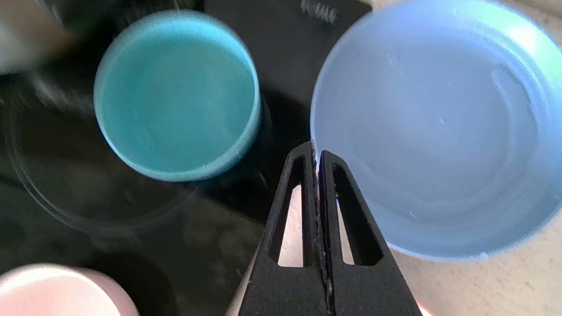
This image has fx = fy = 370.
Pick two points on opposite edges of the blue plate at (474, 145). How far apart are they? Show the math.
Physical size ≈ 19.6 cm
Edge pixels: (374, 13), (537, 229)
Size in the image = sqrt((537 - 374)^2 + (229 - 13)^2) = 271 px
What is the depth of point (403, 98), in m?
0.301
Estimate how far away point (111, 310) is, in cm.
29.2
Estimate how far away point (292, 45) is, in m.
0.311
